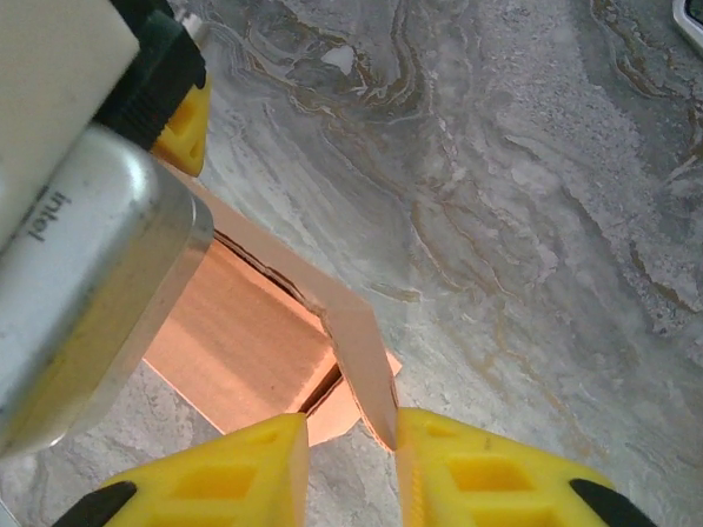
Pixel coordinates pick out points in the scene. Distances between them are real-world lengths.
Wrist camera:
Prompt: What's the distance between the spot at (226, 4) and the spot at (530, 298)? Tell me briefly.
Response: They're about 26.6 centimetres apart.

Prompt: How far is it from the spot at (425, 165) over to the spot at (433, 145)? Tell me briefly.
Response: Around 1.3 centimetres, point to point.

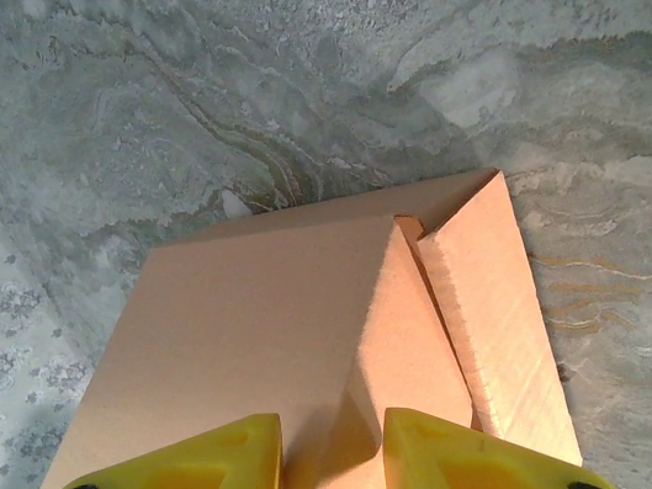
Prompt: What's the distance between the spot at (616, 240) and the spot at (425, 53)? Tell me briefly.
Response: They're about 6.9 centimetres apart.

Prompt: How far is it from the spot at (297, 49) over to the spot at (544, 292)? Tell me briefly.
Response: Around 10.8 centimetres, point to point.

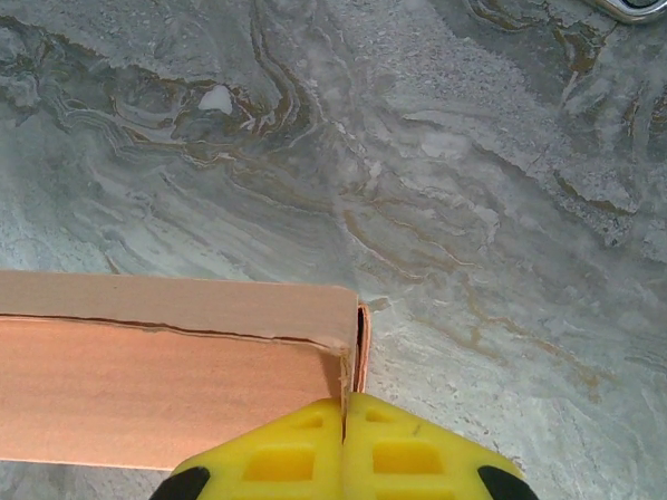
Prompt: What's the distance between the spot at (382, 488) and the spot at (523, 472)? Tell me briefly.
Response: They're about 15.5 centimetres apart.

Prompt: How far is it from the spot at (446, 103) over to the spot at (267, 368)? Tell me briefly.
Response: Around 18.7 centimetres, point to point.

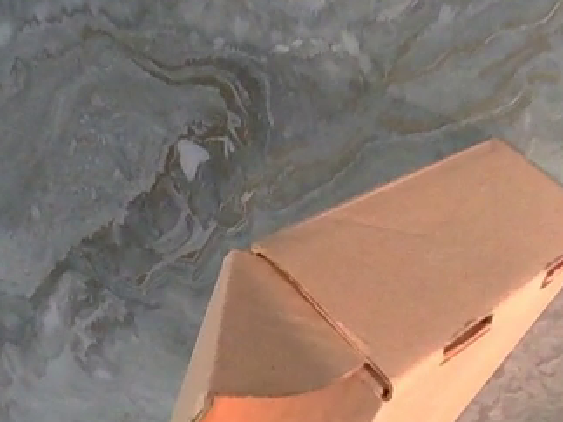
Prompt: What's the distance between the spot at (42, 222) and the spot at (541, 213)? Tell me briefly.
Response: They're about 33.9 centimetres apart.

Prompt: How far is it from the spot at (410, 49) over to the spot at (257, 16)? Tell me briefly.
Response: Around 6.7 centimetres, point to point.

